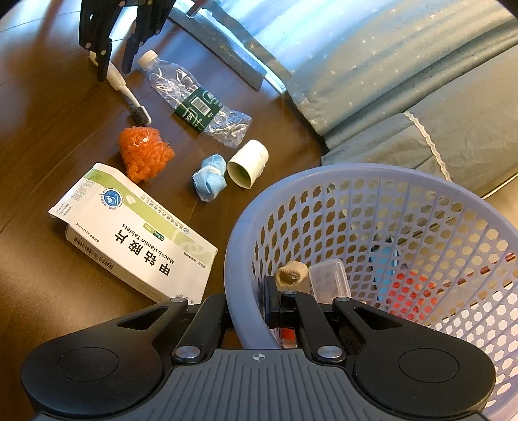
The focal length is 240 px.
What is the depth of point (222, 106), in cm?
42.6
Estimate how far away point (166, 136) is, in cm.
31.5
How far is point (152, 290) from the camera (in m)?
0.186
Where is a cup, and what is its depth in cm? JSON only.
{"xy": [247, 164], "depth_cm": 38.1}
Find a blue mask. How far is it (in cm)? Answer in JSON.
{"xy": [209, 180], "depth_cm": 31.5}
